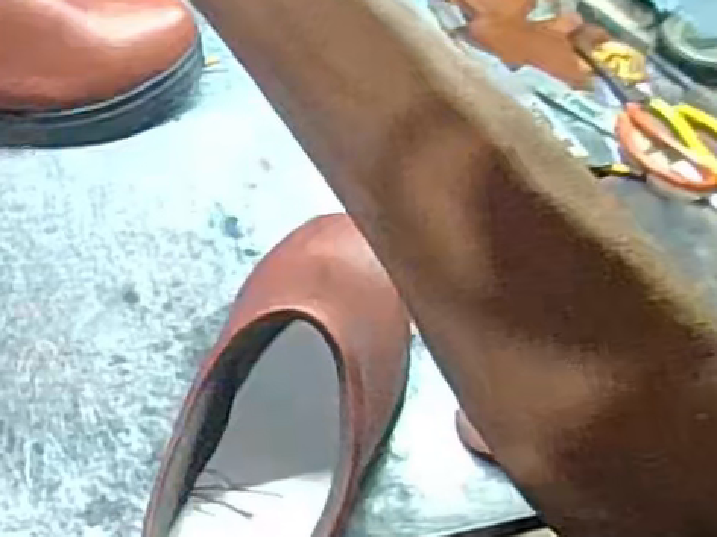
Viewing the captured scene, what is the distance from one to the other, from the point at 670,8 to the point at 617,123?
0.148 m

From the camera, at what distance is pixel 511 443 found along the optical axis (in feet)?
1.051

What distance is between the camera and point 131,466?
0.551 meters

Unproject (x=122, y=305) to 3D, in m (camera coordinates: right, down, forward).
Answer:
(-0.148, 0.023, 0.624)

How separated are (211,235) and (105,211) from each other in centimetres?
7.5

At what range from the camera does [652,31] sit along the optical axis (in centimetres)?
94.3

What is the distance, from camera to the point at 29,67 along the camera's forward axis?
0.656 m

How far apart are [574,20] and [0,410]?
62.0 centimetres

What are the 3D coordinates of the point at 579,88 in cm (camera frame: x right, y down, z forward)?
(17.4, -14.7, 88.1)

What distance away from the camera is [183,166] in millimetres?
728

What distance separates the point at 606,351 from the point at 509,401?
0.102 feet

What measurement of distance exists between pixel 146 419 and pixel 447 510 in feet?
0.561

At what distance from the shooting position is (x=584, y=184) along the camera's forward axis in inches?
11.60

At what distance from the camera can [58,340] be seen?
23.55 inches

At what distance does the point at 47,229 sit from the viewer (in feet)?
2.143

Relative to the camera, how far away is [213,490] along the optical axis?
0.503m

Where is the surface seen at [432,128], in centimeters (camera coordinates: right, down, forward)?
(1.8, -3.7, 27.4)
